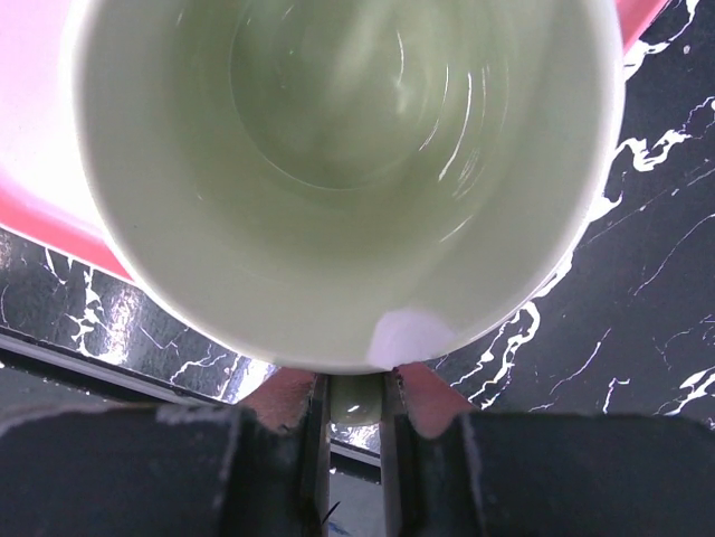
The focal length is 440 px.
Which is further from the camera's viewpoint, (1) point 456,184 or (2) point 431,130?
(2) point 431,130

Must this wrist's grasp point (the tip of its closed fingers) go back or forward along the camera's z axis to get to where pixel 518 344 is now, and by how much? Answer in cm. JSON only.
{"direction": "forward", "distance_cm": 9.4}

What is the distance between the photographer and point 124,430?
34mm

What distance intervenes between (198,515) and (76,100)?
0.064 m

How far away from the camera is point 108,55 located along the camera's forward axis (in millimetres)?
67

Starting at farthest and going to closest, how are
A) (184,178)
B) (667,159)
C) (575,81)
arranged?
(667,159) > (184,178) > (575,81)

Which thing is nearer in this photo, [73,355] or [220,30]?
[220,30]

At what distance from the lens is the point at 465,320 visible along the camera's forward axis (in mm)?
88

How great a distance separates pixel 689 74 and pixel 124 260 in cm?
21.4

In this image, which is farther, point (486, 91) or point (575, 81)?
point (486, 91)

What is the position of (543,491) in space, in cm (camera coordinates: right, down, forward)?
(1.3, 1.5, 3.1)

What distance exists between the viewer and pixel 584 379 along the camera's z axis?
0.256 meters

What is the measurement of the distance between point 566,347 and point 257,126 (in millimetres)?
202

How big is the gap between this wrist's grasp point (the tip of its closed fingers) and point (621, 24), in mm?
150

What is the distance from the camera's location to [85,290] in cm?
22.8

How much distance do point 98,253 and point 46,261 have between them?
0.033m

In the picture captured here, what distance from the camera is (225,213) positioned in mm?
111

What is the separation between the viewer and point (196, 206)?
0.330ft

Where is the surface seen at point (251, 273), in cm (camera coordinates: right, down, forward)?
(-2.6, 0.0, 10.3)

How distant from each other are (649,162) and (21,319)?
32.6 centimetres

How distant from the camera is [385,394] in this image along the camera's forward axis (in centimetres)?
8.9

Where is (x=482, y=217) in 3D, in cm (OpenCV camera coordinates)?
(2.7, -1.3, 9.9)

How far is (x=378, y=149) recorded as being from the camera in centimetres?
14.8

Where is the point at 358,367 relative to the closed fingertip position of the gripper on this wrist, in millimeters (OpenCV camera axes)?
(1, 0, -59)

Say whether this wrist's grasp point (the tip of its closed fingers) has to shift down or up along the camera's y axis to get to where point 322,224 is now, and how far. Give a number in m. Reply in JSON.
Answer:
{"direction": "up", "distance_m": 0.034}

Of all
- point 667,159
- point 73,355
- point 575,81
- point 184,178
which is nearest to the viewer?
point 575,81

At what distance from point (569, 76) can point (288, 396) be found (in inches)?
2.95
